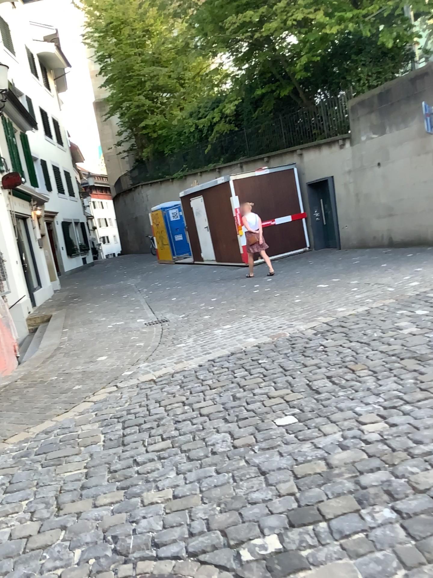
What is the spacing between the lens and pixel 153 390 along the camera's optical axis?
425cm

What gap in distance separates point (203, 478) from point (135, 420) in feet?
3.90

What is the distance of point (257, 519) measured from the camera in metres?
2.08

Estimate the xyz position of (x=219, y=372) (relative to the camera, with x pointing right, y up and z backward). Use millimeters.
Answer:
(31, -828, -4414)

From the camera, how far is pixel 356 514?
1982 mm

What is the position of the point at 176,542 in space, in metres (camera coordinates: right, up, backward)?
(-0.17, -1.09, -2.01)

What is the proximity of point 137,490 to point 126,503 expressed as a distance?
0.13 meters

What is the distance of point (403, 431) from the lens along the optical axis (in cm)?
261

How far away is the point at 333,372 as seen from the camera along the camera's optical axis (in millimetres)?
3820

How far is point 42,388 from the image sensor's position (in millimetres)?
4801

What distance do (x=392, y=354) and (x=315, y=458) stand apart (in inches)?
70.0

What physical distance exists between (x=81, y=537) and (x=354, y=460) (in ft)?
4.45

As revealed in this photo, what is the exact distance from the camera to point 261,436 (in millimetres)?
2941

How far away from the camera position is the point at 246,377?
4.14 m

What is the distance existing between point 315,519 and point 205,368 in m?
2.67

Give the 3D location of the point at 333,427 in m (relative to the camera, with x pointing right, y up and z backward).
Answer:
(0.71, -0.86, -2.85)

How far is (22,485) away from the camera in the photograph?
9.34 ft
